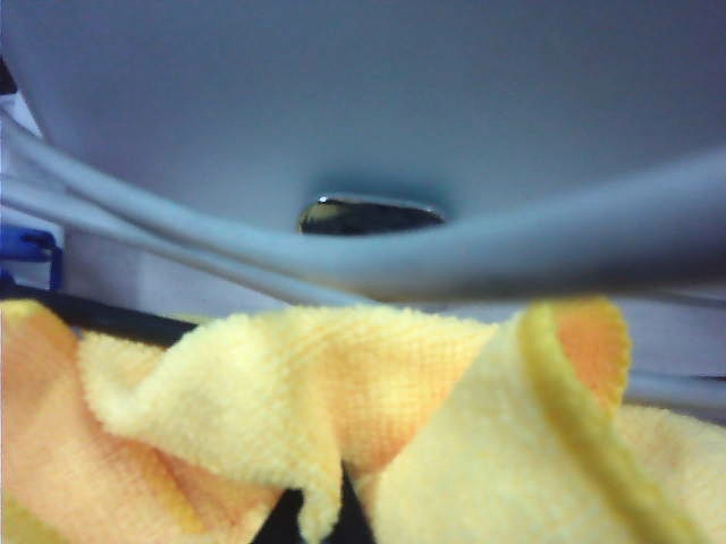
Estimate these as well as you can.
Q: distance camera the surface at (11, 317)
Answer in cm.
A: 9.8 centimetres, roughly.
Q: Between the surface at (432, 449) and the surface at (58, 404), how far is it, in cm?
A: ~7.2 centimetres
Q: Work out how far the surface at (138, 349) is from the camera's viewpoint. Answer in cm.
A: It's roughly 10.5 centimetres from the lens.
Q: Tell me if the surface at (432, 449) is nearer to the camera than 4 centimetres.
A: No
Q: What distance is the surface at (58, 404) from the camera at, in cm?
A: About 10.0 centimetres from the camera.
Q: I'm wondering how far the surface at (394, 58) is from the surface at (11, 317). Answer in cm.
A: ~9.5 centimetres
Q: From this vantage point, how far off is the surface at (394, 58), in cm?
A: It's roughly 11.8 centimetres from the lens.
